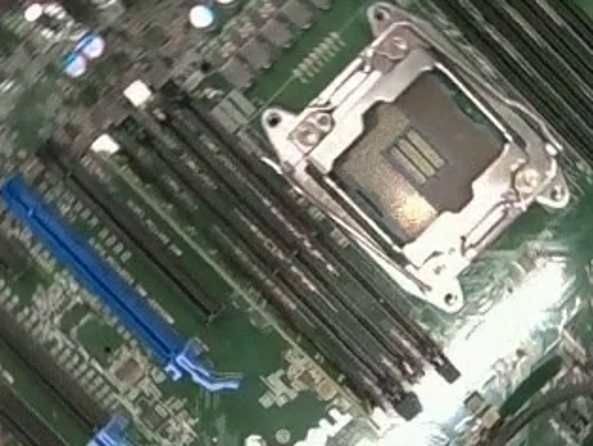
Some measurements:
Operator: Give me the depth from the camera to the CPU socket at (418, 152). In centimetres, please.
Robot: Somewhere near 28 cm.
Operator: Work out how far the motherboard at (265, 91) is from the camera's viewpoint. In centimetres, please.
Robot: The camera is 28 cm from the motherboard at (265, 91).
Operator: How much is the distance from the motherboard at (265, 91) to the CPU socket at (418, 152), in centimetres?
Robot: Looks like 6 cm.
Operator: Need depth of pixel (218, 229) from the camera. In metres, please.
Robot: The depth is 0.28 m.
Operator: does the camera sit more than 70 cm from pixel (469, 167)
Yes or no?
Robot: No.
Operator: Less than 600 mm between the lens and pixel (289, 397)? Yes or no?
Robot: Yes.
